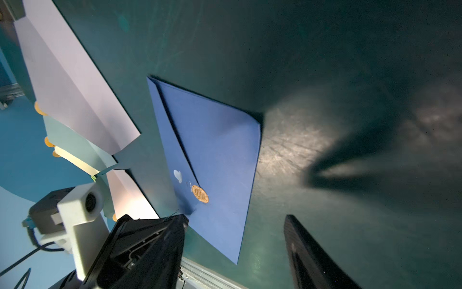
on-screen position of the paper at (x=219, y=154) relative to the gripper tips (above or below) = above
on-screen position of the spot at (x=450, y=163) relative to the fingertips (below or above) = above
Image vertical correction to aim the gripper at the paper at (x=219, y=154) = up
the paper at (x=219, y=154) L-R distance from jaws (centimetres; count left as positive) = 1.1
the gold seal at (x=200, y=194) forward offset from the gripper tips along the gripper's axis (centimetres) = 7.7
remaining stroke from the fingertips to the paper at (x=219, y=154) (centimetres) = 5.2
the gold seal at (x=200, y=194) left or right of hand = left
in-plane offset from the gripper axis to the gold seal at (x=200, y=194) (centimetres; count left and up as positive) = [3.7, -5.3]
